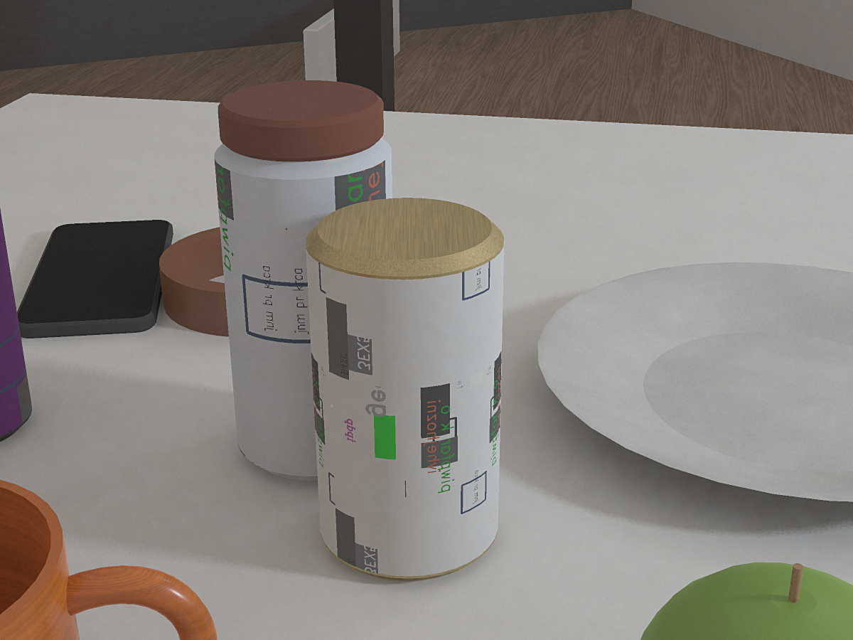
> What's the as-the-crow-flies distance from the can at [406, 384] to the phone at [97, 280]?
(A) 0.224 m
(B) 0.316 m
(B) 0.316 m
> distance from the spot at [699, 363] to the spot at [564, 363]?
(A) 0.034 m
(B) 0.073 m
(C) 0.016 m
(B) 0.073 m
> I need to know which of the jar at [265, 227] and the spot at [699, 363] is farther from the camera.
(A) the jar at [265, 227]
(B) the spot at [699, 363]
(B) the spot at [699, 363]
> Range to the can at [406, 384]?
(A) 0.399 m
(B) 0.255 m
(A) 0.399 m
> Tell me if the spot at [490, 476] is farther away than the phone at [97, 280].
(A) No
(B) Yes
(A) No
